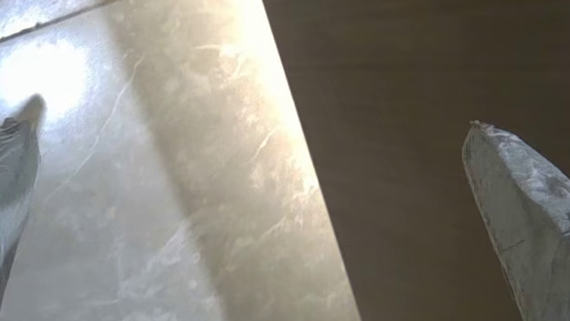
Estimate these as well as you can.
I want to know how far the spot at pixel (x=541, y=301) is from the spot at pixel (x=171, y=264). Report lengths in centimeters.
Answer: Approximately 57.4 centimeters.
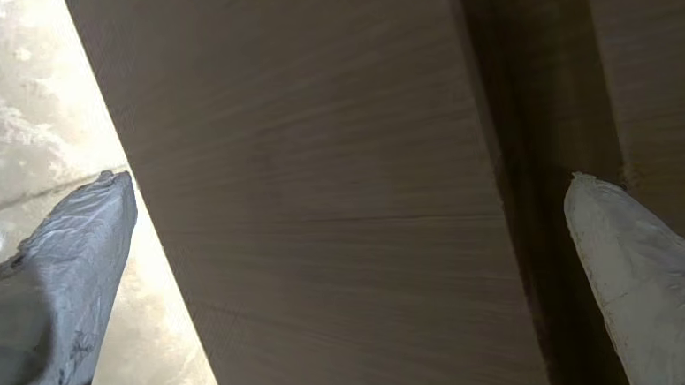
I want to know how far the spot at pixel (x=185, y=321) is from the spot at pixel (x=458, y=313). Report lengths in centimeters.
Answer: Approximately 45.7 centimeters.
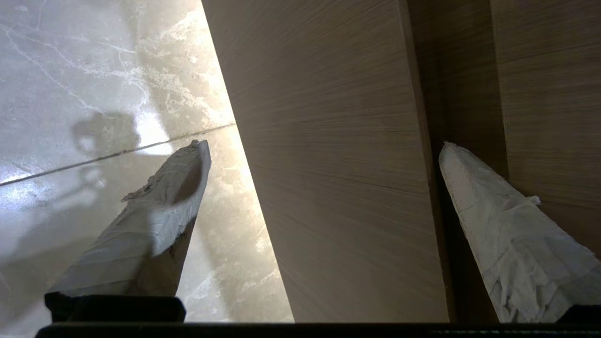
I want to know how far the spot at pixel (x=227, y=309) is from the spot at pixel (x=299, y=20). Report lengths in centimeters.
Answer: Approximately 56.2 centimeters.
